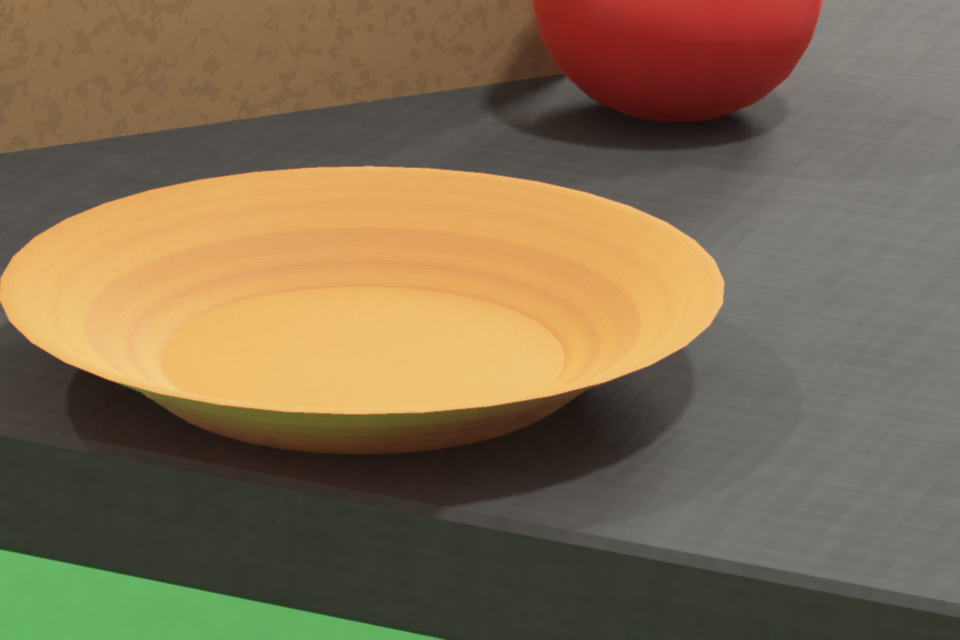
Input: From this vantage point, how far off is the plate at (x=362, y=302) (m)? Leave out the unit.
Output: 0.912
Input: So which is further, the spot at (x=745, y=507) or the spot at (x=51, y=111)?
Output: spot at (x=51, y=111)
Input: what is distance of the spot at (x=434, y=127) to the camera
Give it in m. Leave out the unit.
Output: 1.051
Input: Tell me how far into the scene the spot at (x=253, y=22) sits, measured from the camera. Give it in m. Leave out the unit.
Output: 1.049
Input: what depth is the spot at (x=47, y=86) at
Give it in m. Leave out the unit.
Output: 1.027
